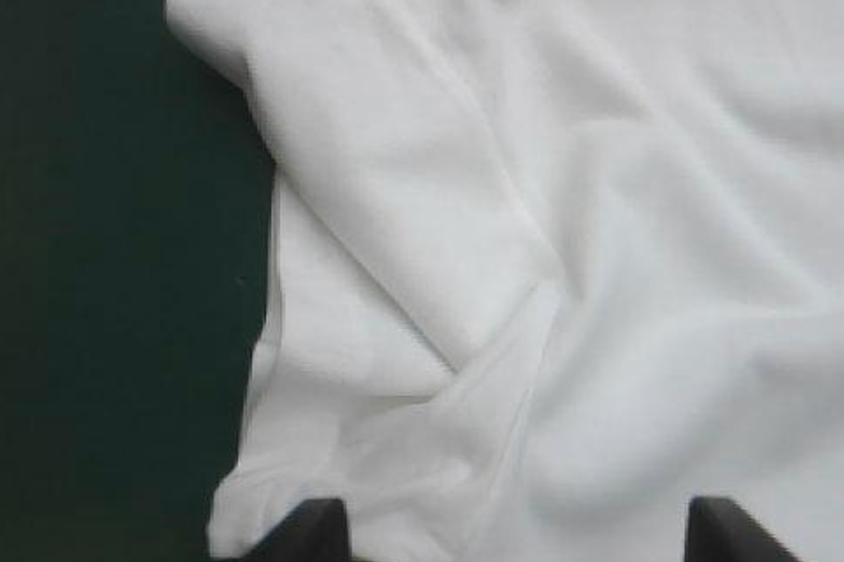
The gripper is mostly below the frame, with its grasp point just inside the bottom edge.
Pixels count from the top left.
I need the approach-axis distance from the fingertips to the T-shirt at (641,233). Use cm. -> 13.7
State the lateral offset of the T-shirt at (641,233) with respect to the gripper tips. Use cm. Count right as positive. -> 3.5
